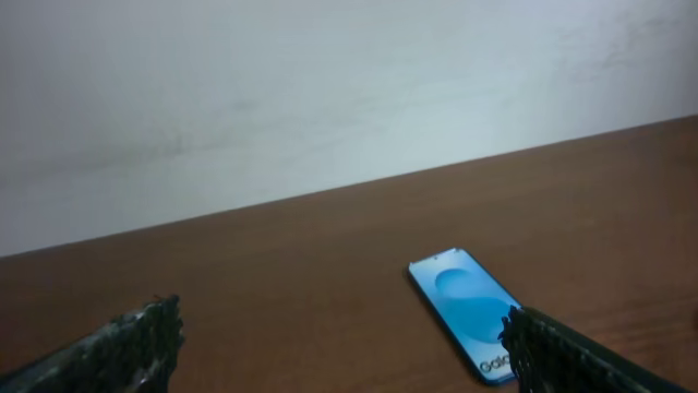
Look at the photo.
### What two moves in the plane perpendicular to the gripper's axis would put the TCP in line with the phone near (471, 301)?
Shift 12.1 cm to the right and 17.4 cm down.

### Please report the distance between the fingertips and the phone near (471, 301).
28.9 cm from the fingertips.

